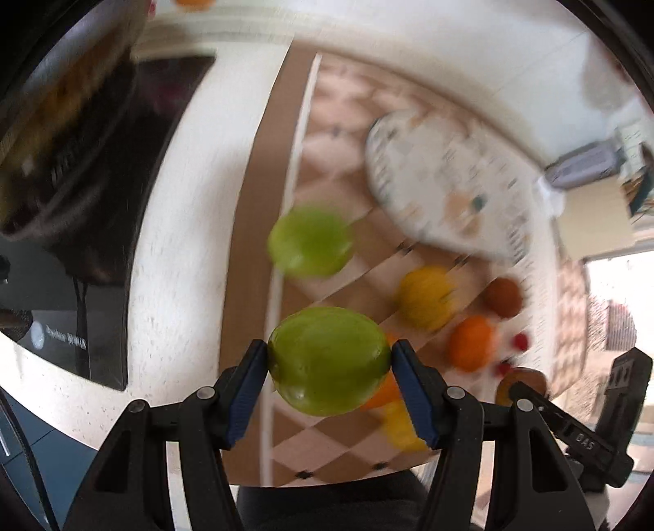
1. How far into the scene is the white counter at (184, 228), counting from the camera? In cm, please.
Estimated at 19.7 cm.
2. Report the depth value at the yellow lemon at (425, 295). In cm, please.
Depth: 20.3 cm.
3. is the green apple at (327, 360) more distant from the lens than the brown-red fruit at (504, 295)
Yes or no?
No.
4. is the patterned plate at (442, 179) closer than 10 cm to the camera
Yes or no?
No.
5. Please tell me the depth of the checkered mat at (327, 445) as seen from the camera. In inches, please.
Somewhere near 8.4 in.
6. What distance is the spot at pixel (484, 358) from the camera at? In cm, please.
The spot at pixel (484, 358) sits about 22.5 cm away.
